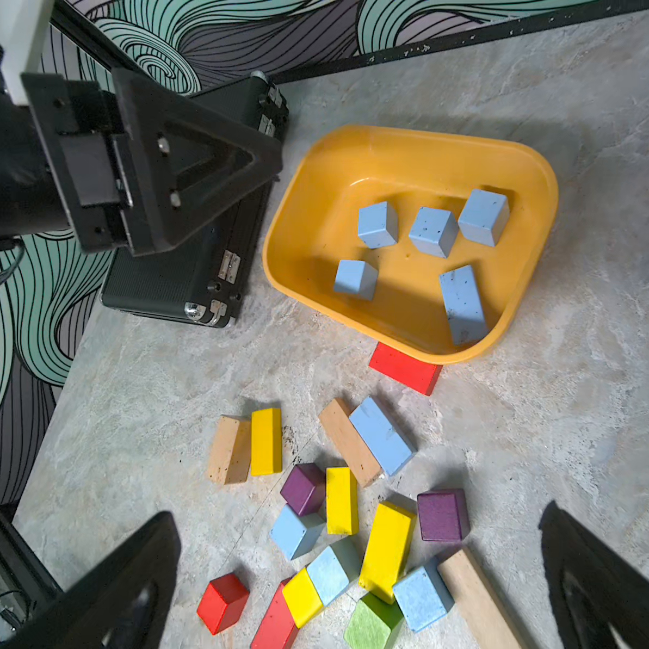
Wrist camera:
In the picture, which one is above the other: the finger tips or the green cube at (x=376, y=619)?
the finger tips

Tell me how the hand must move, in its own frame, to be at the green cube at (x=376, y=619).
1.7 centimeters to the right, 21.0 centimeters down, 8.5 centimeters forward

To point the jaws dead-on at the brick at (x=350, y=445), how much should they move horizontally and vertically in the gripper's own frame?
0.2 centimeters to the left, 14.8 centimeters down

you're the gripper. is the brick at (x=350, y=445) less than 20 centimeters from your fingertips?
nope

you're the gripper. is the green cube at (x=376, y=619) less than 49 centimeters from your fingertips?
yep

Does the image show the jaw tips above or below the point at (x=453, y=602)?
above

